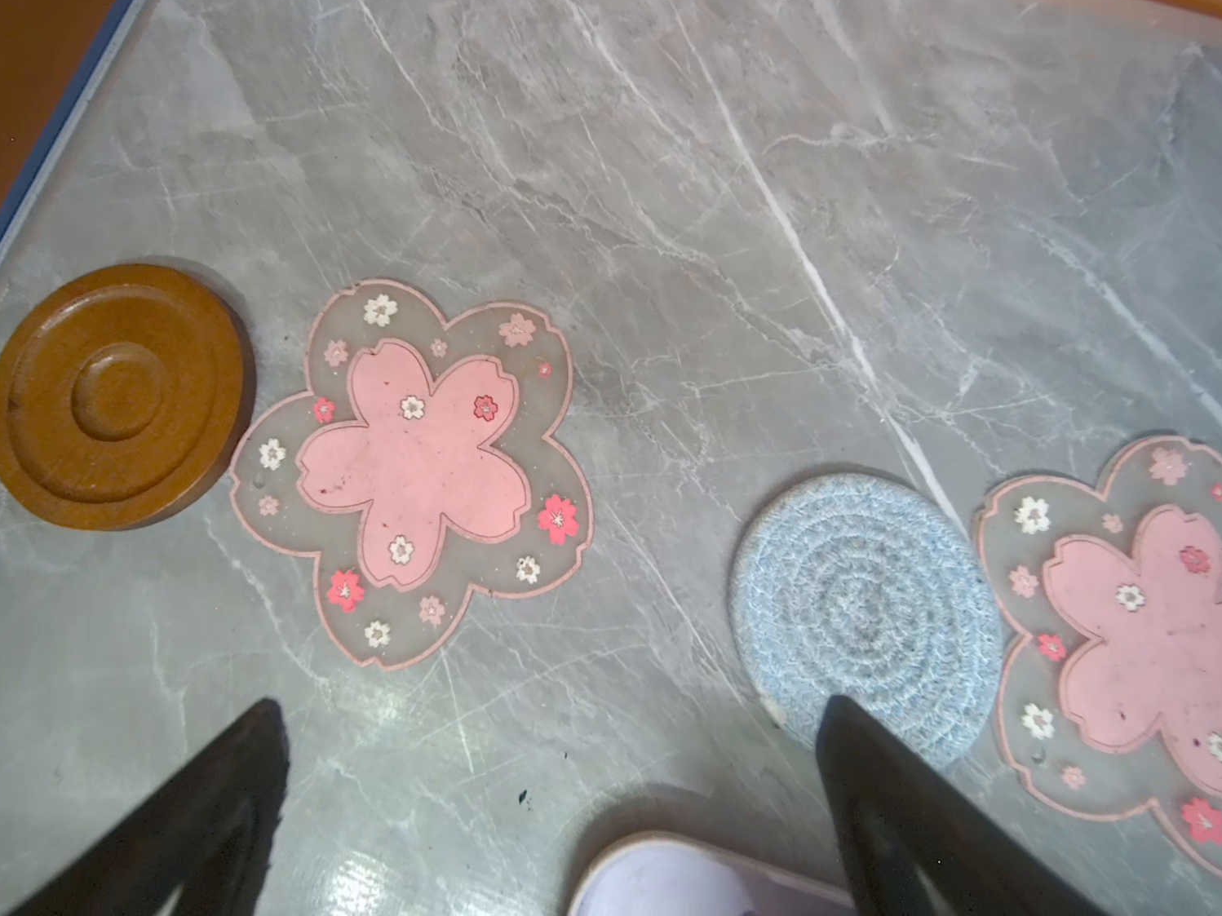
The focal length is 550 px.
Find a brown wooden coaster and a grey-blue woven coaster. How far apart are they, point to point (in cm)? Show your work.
Brown wooden coaster: at (118, 400), depth ≈ 24.1 cm
Grey-blue woven coaster: at (863, 612), depth ≈ 22.0 cm
Gap across the image ≈ 32.5 cm
Depth gap = 24.1 - 22.0 = 2.1 cm
Total distance = √(gap across the image² + depth gap²) = √(32.5² + 2.1²) = 32.6 cm
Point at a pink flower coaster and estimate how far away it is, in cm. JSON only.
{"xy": [1179, 679], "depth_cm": 21.6}
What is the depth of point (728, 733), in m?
0.215
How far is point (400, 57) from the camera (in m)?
0.279
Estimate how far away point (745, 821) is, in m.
0.208
